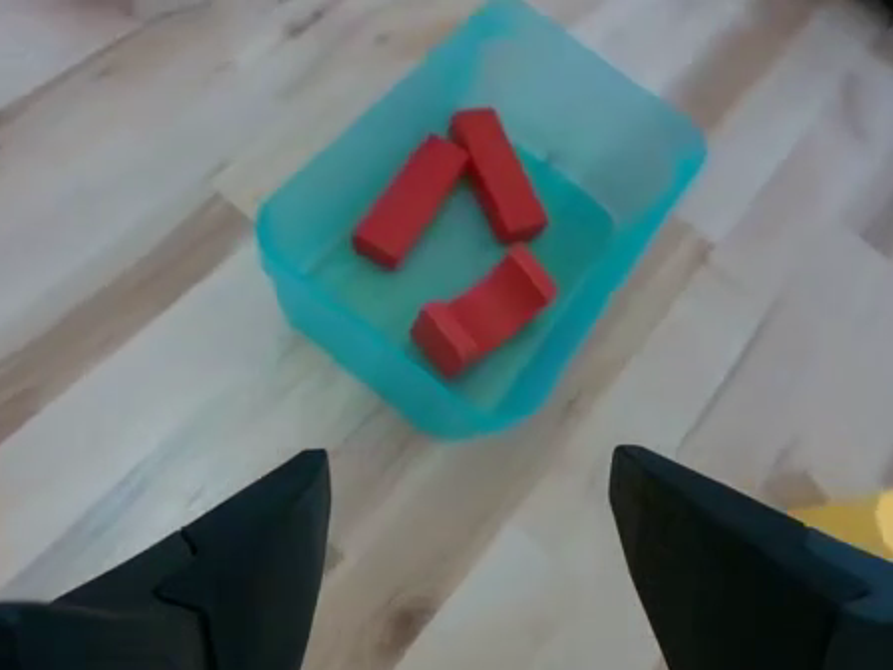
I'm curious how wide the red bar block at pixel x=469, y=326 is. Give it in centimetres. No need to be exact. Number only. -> 3
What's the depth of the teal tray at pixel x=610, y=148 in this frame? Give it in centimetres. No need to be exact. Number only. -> 33
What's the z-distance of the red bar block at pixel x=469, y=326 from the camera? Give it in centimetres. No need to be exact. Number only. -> 30
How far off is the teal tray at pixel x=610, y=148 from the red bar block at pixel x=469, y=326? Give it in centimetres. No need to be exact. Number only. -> 12
